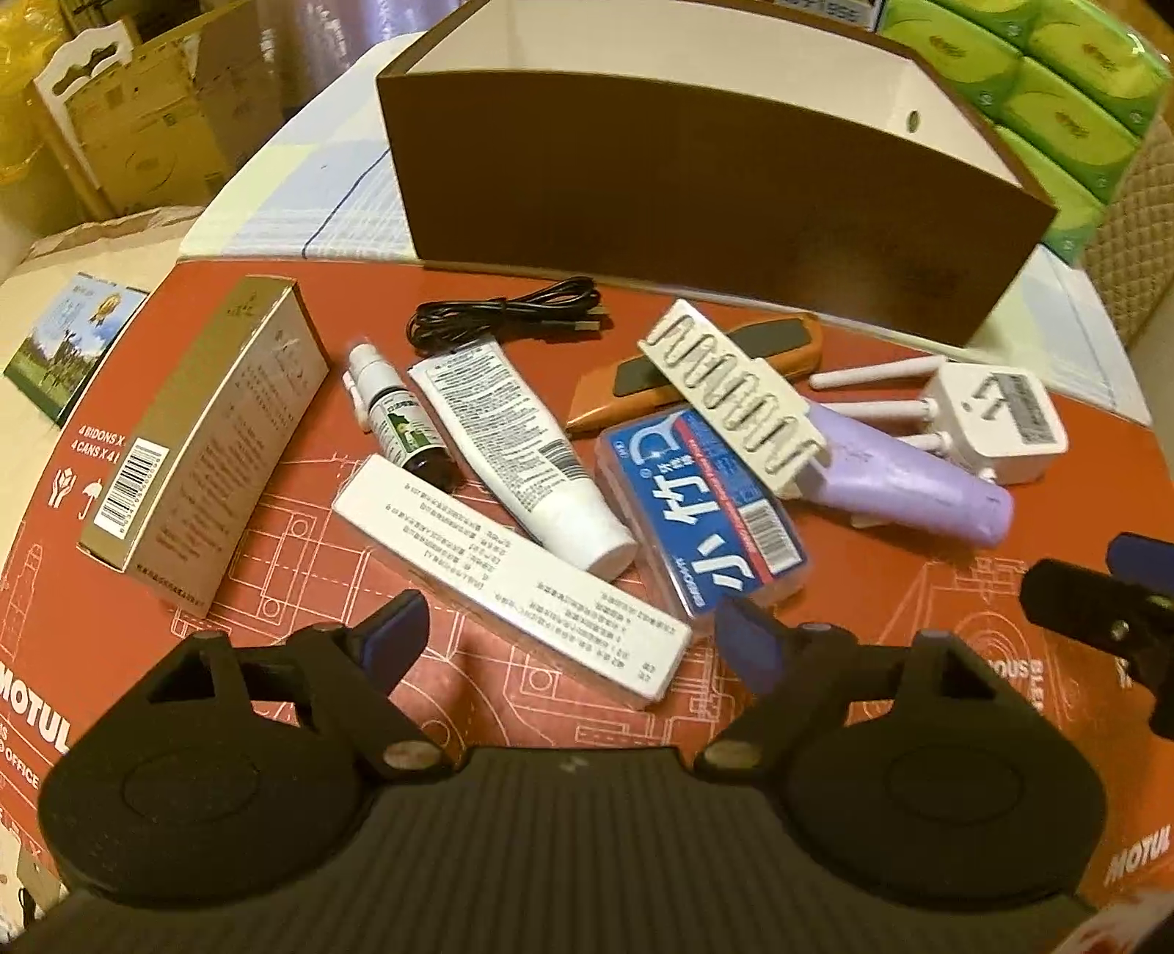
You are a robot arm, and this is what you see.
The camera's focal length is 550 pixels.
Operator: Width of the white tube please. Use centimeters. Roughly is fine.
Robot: 4 cm
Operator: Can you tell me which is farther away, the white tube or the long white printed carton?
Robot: the white tube
